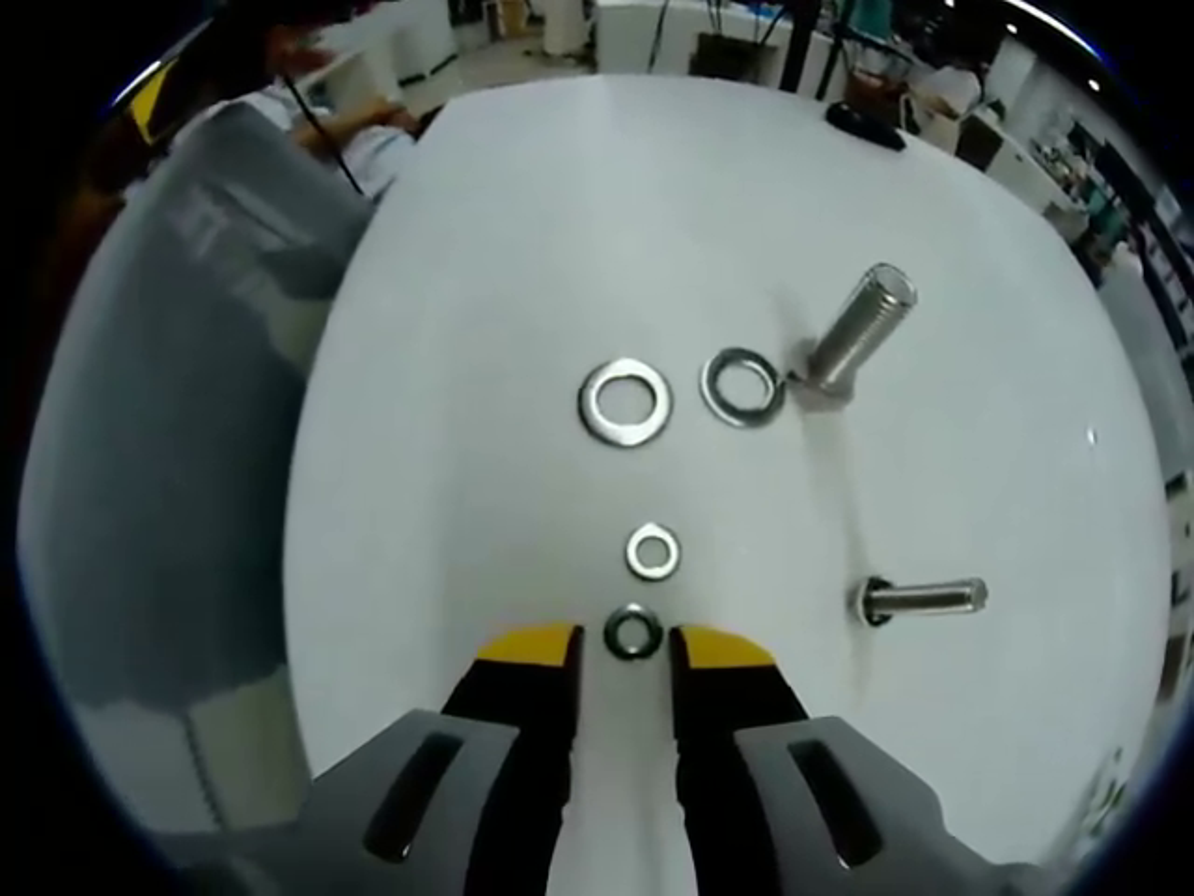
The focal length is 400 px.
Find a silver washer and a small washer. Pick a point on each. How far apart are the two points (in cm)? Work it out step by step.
Silver washer: pixel (620, 434), depth ≈ 14.3 cm
Small washer: pixel (749, 359), depth ≈ 15.3 cm
Offset in the image plane ≈ 6.3 cm
Depth offset = 15.3 - 14.3 = 1.0 cm
Distance = √(offset in the image plane² + depth offset²) = √(6.3² + 1.0²) = 6.4 cm
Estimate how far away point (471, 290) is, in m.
0.17
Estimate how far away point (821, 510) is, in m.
0.13
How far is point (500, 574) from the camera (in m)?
0.13
